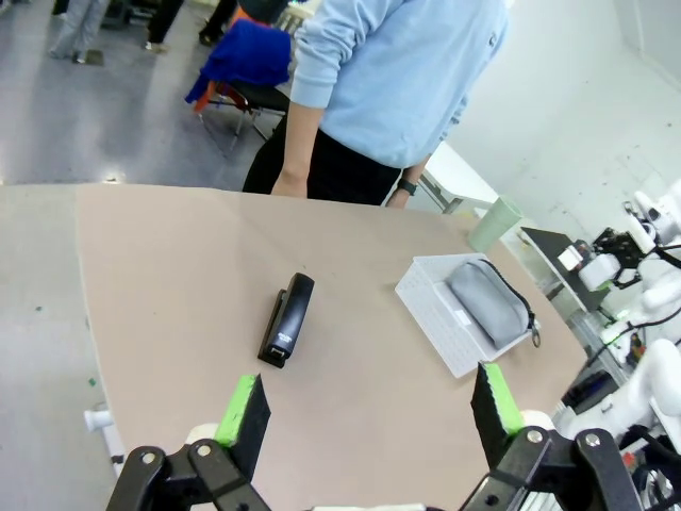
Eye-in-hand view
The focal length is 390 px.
**Question:** Looking at this photo, what's the depth of the stapler (inches)? Number only.
**Answer:** 17.3

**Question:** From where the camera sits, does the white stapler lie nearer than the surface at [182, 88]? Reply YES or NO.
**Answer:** Not in view.

